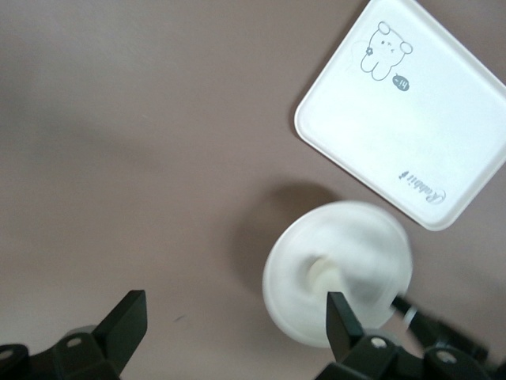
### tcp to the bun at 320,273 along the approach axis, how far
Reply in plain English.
30.8 cm more.

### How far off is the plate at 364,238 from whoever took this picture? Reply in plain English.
About 47.4 cm.

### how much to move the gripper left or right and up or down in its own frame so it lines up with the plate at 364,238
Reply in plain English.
It's 17.8 cm right and 3.5 cm down in the gripper's frame.

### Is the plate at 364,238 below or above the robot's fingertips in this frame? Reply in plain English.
The plate at 364,238 appears above the robot's fingertips in the frame.

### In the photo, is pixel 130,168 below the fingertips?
No.

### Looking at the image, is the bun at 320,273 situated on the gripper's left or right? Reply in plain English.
Right, as far as I can tell.

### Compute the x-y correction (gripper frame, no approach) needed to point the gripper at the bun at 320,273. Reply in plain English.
Aligning the claw with the bun at 320,273 in the gripper frame takes 11.2 cm right and 9.0 cm down.

